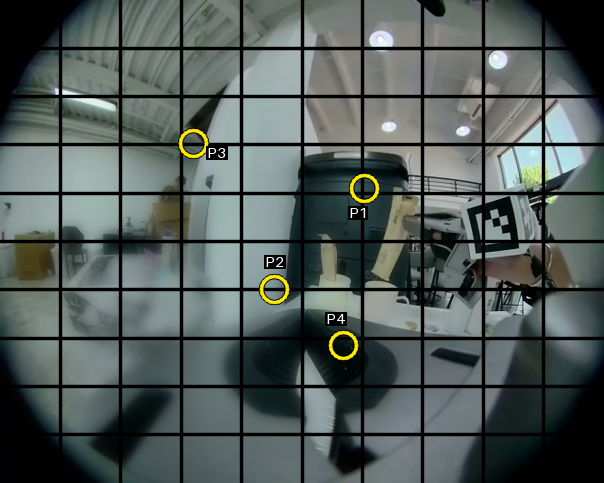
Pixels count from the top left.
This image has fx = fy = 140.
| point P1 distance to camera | 53 cm |
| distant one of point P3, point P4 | point P3 |
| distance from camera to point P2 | 52 cm |
